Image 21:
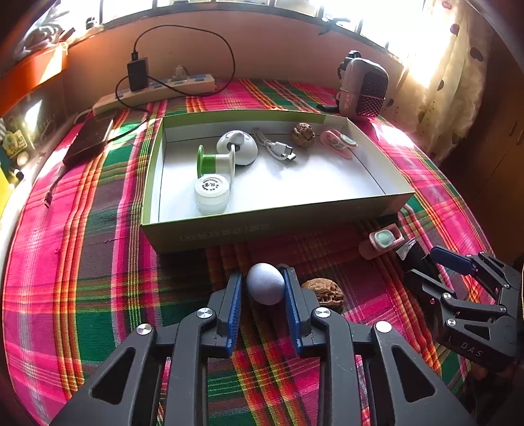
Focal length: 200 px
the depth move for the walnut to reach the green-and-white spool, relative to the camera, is farther
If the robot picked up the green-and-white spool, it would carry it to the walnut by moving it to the right in the frame.
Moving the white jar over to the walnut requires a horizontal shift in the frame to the right.
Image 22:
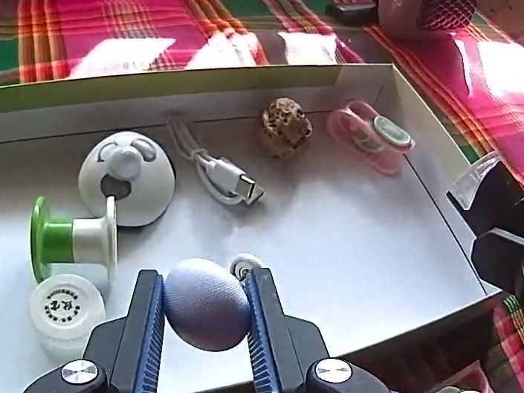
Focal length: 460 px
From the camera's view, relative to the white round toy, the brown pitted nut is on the right.
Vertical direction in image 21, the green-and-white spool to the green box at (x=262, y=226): down.
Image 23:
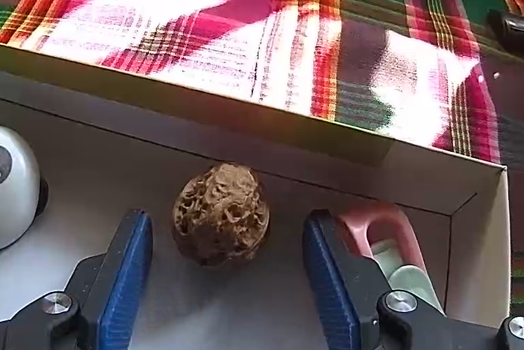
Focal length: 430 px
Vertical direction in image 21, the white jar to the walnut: down.
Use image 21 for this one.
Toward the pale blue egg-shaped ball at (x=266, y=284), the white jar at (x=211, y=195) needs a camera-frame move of 3.8 cm right, 5.3 cm down and 3.4 cm back.
